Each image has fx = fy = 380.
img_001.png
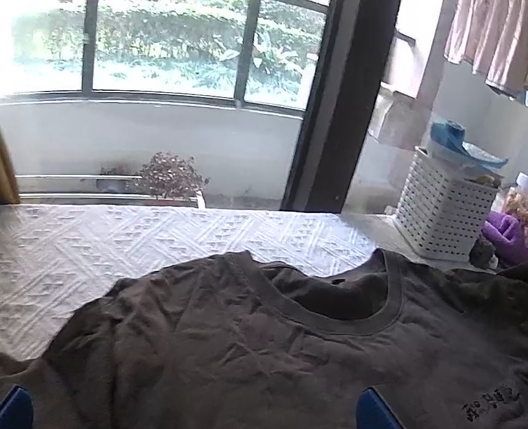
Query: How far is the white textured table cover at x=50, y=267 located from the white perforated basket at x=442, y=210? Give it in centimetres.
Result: Close to 43.0cm.
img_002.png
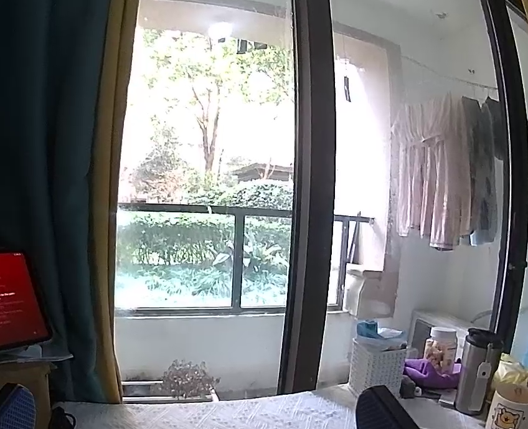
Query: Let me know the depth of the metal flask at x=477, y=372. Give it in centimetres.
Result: Estimated at 61.8cm.
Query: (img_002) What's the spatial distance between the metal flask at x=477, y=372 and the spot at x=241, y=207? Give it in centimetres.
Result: Around 61.2cm, point to point.
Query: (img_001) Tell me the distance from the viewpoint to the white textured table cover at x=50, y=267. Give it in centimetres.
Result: Looks like 29.2cm.
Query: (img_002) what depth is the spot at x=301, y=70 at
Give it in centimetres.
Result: Maybe 83.1cm.
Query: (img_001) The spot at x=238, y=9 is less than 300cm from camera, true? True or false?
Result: true
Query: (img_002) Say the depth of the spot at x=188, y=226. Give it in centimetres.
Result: I'd estimate 82.5cm.
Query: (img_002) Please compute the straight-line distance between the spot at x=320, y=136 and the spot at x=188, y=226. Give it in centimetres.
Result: Roughly 34.6cm.
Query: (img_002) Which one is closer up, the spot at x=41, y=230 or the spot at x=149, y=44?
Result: The spot at x=41, y=230 is the nearer one.
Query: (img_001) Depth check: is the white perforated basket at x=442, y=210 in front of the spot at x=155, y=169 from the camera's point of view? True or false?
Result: true
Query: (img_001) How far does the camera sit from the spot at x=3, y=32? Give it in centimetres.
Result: Looks like 133.1cm.
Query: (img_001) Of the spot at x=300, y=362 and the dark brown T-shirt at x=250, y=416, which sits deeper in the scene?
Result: The spot at x=300, y=362, it's more distant.
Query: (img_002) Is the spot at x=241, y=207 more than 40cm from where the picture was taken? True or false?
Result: true
